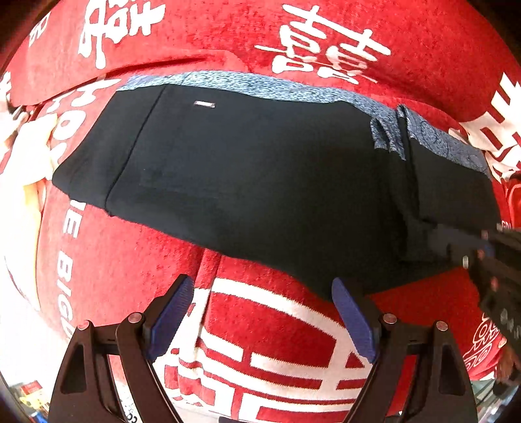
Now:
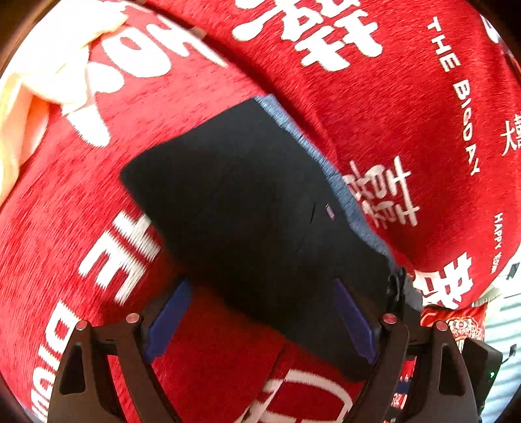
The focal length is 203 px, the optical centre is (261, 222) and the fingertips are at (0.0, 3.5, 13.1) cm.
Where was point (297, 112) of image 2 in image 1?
[179, 60]
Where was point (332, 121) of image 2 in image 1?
[204, 38]
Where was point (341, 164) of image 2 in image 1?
[256, 56]
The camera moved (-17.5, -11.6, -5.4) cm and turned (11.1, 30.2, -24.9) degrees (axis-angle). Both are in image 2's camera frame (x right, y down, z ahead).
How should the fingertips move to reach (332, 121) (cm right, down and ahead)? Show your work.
Match in image 1: (204, 38)
Lens distortion: noticeable, but triangulation still works here
Corrected for the turn = (204, 38) rotated by (-11.1, -30.2, 24.9) degrees = (173, 44)
Disparity in x = 173 - 332 = -159 px
Pixels from centre = 173 - 261 = -88 px
Depth = (focal length × move right - pixels from centre × move ahead) / disparity = (203 × (-17.5) - (-88) × (-5.4)) / (-159) = (-3552.5 - 475.2) / (-159) = -4027.7 / (-159) = 25.3 cm
Right of the camera ≈ 10.2 cm
Down from the camera ≈ -14.5 cm
Offset = (right, down, depth) - fingertips = (10.2, -14.5, 25.3) - (0.0, 3.5, 13.1) = (10.2, -18.0, 12.2) cm
Would the fingertips close on that exact spot? no
